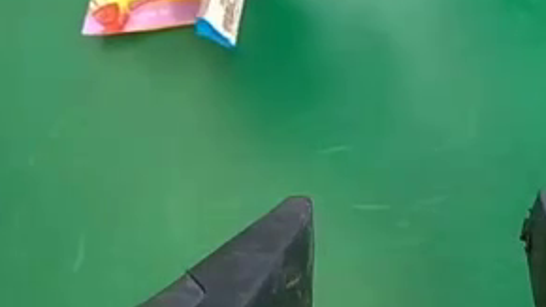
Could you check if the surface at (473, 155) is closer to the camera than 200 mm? No
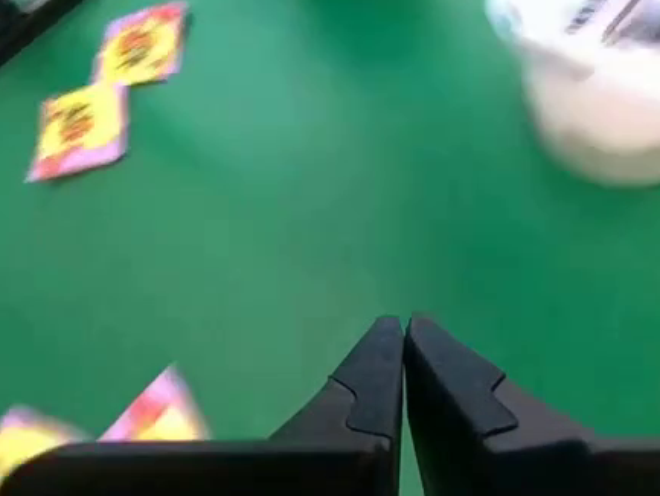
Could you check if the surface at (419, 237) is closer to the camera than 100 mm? No
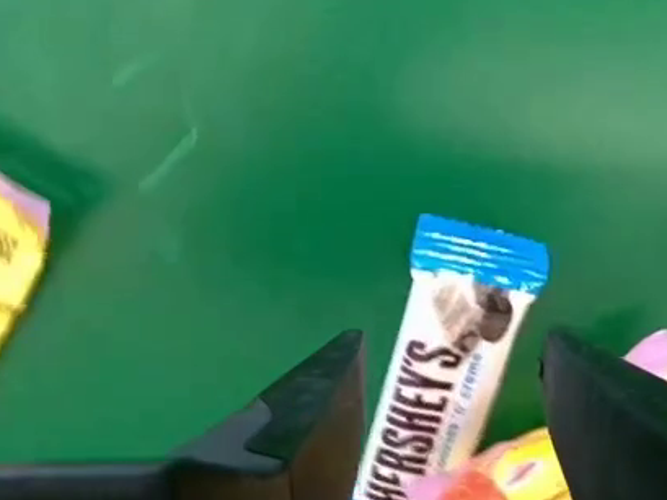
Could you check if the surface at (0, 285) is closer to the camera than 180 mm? Yes
